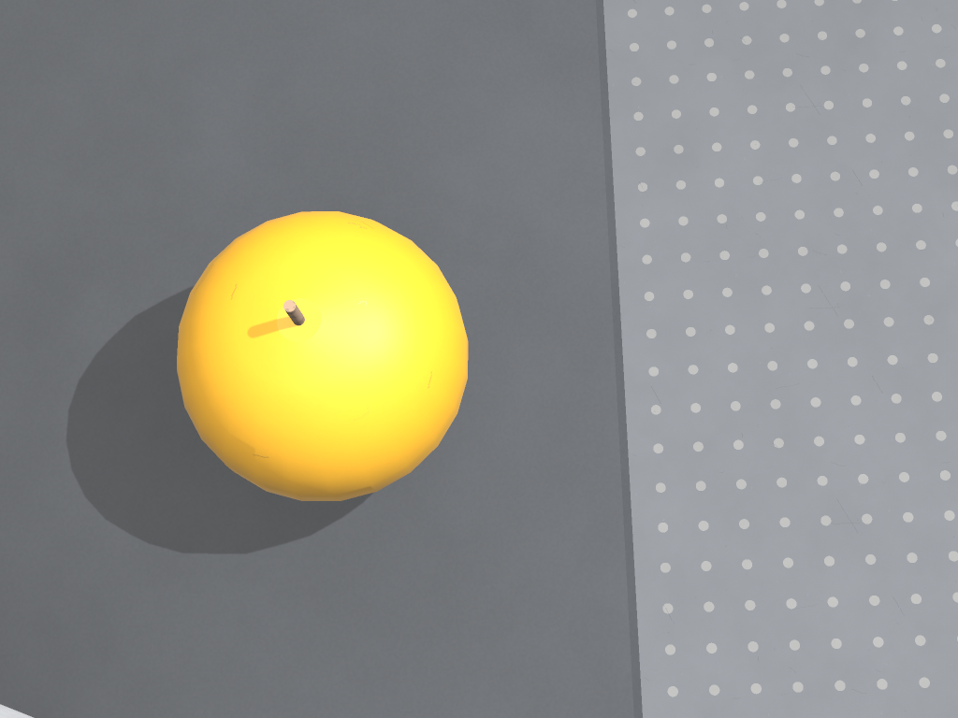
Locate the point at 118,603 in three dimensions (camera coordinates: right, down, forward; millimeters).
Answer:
(-85, 58, 380)

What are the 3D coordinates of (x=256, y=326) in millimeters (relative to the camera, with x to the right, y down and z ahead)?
(-46, -7, 333)

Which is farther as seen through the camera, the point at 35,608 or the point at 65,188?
the point at 65,188

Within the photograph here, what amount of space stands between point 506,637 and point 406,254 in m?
0.09

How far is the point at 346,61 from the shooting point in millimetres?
411

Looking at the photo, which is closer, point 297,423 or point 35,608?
point 297,423

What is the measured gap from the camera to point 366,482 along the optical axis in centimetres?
34.7

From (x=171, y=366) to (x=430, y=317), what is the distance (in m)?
0.08

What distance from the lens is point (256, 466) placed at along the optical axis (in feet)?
1.12

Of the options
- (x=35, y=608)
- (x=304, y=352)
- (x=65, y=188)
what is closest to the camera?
(x=304, y=352)

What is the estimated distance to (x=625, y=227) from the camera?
1268mm

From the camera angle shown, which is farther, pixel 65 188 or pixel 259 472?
pixel 65 188

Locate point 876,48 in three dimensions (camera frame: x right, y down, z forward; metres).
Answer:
(0.318, -0.249, 1.290)

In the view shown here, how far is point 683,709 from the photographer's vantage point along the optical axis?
3.847 feet

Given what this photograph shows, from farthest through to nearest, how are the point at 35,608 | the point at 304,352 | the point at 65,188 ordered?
1. the point at 65,188
2. the point at 35,608
3. the point at 304,352

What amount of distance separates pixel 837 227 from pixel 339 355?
3.213 feet

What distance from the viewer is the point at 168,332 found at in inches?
15.60

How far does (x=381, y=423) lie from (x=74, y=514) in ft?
0.31

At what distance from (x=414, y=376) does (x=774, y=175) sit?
3.201 ft

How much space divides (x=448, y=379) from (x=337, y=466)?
0.099 feet

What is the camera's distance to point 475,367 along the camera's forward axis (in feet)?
1.27

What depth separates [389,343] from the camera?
0.33m

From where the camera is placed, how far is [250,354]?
1.090 ft
